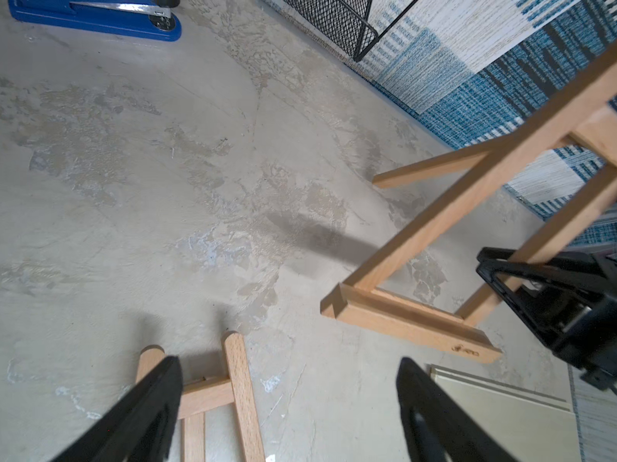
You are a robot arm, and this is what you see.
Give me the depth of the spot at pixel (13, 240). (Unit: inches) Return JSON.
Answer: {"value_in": 7.7}
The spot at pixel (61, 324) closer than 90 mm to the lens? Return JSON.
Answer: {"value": false}
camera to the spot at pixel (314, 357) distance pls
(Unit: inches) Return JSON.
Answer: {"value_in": 12.3}
